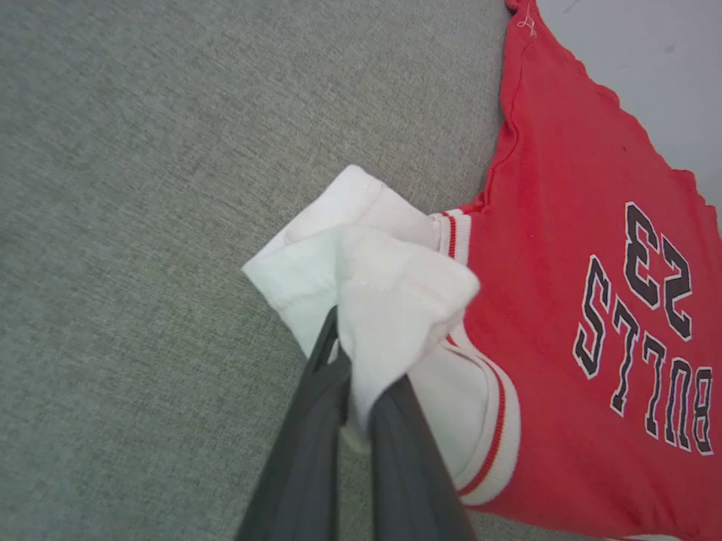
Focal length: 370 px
depth of the spot at pixel x=59, y=125
Round it. Tell me briefly.
=> About 11 cm from the camera.
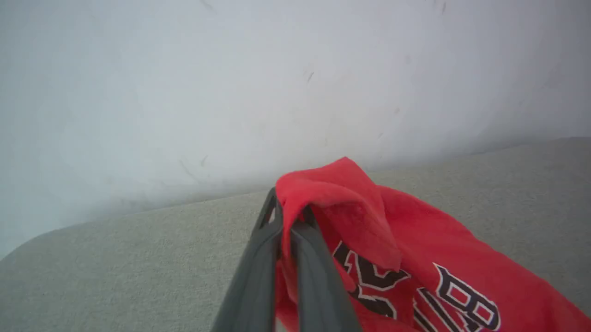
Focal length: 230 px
depth of the spot at pixel x=104, y=25
Round it. Tell me briefly.
=> About 25 cm from the camera.
